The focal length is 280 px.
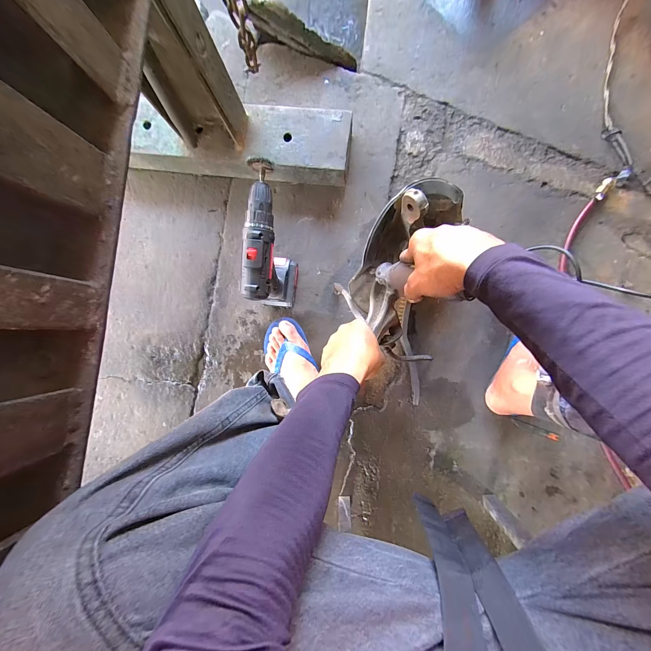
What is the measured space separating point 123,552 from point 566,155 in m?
0.933

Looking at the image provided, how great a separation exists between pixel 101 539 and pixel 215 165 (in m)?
0.682

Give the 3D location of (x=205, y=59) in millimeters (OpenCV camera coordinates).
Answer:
(-185, -410, 427)

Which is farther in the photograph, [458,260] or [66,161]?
[458,260]

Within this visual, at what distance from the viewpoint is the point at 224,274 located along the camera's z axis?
0.662 m

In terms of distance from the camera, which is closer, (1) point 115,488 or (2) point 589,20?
(1) point 115,488

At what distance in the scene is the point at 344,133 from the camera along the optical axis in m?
0.574

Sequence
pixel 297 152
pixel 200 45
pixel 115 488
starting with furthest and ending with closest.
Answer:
pixel 297 152 > pixel 200 45 > pixel 115 488

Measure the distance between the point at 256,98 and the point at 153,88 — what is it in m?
0.336

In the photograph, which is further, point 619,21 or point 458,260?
point 619,21

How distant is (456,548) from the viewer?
29.7 cm

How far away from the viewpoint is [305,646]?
0.691ft

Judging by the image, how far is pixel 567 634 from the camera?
0.221 metres

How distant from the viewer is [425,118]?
2.065 feet

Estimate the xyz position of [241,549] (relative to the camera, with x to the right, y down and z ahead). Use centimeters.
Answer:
(-5.4, 14.3, 17.7)

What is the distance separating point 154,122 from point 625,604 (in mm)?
986

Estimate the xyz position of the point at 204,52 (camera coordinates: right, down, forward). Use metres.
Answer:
(-0.184, -0.415, 0.421)

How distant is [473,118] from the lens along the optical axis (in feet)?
2.042

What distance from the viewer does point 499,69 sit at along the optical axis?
0.621 m

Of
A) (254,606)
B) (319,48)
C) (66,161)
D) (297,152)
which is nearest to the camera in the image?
(254,606)

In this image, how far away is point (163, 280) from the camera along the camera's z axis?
2.242 ft

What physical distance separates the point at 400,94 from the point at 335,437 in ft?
2.469

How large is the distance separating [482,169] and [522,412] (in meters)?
0.517
